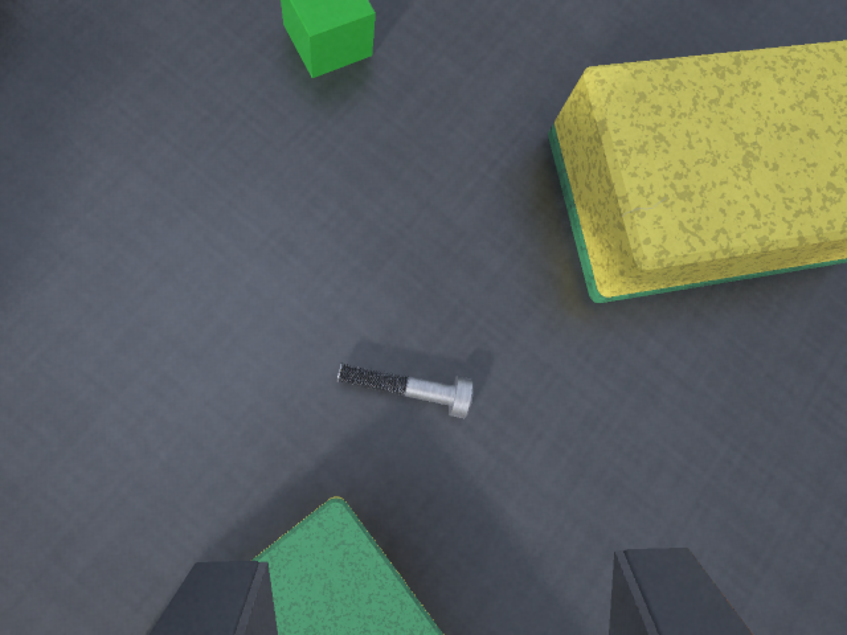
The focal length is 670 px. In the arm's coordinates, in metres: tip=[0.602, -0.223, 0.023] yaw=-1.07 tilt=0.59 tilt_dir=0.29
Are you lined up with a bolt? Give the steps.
Bolt: pixel (416, 388)
Going straight down, the gripper lands at: (389, 551)
Error right in the picture ≈ 0.008 m
Error up in the picture ≈ 0.044 m
Picture right, in the arm's axes = (cos(yaw), sin(yaw)) = (cos(-1.07), sin(-1.07)) = (0.480, -0.877)
Picture up, in the arm's axes = (-sin(yaw), cos(yaw)) = (0.877, 0.480)
Move = error right × picture right + error up × picture up = 0.008 × (0.480, -0.877) + 0.044 × (0.877, 0.480) = (0.042, 0.014) m
Goal = tip + move = (0.602, -0.223) + (0.042, 0.014) = (0.644, -0.209) m
Distance to move = √(0.042² + 0.014²) = 0.044 m
Lined up (within 0.02 m)? 0.044 ≥ 0.02, so no
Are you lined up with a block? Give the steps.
Block: pixel (330, 32)
Going straight down, the gripper lands at: (389, 551)
Error right in the picture ≈ -0.017 m
Error up in the picture ≈ 0.148 m
Picture right, in the arm's axes = (cos(yaw), sin(yaw)) = (cos(-1.07), sin(-1.07)) = (0.480, -0.877)
Picture up, in the arm's axes = (-sin(yaw), cos(yaw)) = (0.877, 0.480)
Move = error right × picture right + error up × picture up = -0.017 × (0.480, -0.877) + 0.148 × (0.877, 0.480) = (0.122, 0.086) m
Goal = tip + move = (0.602, -0.223) + (0.122, 0.086) = (0.724, -0.137) m
Distance to move = √(0.122² + 0.086²) = 0.149 m
Lined up (within 0.02 m)? 0.149 ≥ 0.02, so no
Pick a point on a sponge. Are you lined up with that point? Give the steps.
Sponge: pixel (706, 168)
Going straight down, the gripper lands at: (389, 551)
Error right in the picture ≈ 0.086 m
Error up in the picture ≈ 0.100 m
Picture right, in the arm's axes = (cos(yaw), sin(yaw)) = (cos(-1.07), sin(-1.07)) = (0.480, -0.877)
Picture up, in the arm's axes = (-sin(yaw), cos(yaw)) = (0.877, 0.480)
Move = error right × picture right + error up × picture up = 0.086 × (0.480, -0.877) + 0.100 × (0.877, 0.480) = (0.129, -0.027) m
Goal = tip + move = (0.602, -0.223) + (0.129, -0.027) = (0.731, -0.250) m
Distance to move = √(0.129² + (-0.027)²) = 0.132 m
Lined up (within 0.02 m)? 0.132 ≥ 0.02, so no
